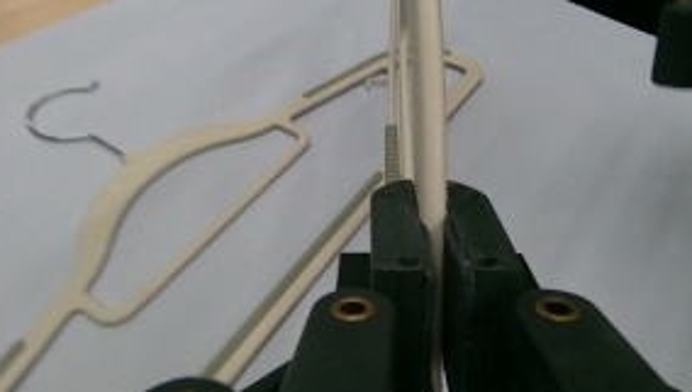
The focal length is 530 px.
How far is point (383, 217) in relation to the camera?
0.306ft

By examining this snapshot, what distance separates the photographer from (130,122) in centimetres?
32.4

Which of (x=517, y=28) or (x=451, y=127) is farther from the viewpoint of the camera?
(x=517, y=28)

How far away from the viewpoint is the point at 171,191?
0.957 feet

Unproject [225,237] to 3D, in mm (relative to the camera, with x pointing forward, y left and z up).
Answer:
(274, 61, -21)

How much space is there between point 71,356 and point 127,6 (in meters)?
0.277

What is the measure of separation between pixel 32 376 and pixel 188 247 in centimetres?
8.3

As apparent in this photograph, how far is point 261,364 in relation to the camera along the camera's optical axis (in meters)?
0.233

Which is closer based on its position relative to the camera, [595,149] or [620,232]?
[620,232]

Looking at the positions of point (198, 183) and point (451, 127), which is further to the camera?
point (451, 127)

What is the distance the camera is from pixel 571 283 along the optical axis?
10.53 inches

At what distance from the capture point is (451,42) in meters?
0.403

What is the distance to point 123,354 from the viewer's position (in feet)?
0.758

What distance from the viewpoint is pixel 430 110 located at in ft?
0.295

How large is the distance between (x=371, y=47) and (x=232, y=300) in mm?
223

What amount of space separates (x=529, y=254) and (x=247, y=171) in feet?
0.533

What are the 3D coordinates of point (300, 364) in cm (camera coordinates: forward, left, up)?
(6.3, 0.5, -2.0)
